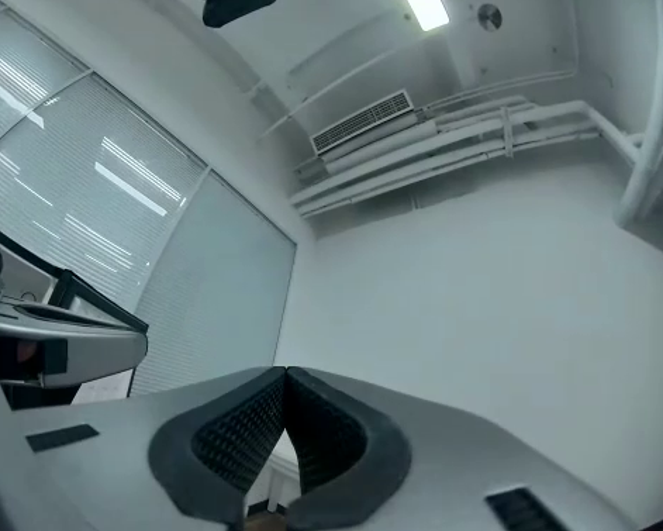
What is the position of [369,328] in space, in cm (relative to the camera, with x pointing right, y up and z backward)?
(29.6, -47.8, -160.0)

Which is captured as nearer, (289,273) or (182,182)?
(182,182)

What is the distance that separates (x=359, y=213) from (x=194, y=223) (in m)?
1.640

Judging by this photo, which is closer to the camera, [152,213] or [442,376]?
[152,213]

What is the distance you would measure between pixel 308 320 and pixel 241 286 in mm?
759

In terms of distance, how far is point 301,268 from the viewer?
6.748 feet

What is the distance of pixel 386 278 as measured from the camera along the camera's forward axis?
1.743 m

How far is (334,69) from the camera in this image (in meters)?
1.521

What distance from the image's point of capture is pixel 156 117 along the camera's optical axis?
36.09 inches

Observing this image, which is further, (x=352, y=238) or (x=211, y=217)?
(x=352, y=238)

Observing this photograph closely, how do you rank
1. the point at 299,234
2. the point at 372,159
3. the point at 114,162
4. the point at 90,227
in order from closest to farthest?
the point at 90,227
the point at 114,162
the point at 372,159
the point at 299,234

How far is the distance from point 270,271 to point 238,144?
115.1 centimetres

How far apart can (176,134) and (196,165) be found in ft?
0.864

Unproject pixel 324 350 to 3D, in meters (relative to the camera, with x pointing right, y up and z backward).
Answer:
(-0.043, -0.695, -1.690)

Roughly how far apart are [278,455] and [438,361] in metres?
1.074

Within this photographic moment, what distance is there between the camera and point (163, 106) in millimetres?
965

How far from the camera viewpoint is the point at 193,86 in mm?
1183

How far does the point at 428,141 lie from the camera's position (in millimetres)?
1477

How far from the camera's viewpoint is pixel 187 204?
1.108 meters

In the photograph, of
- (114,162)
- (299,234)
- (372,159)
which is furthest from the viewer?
(299,234)

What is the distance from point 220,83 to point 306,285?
2.152 metres

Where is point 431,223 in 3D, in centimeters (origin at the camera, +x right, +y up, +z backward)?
(85.2, 34.9, -175.8)

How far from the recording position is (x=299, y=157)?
2384 millimetres
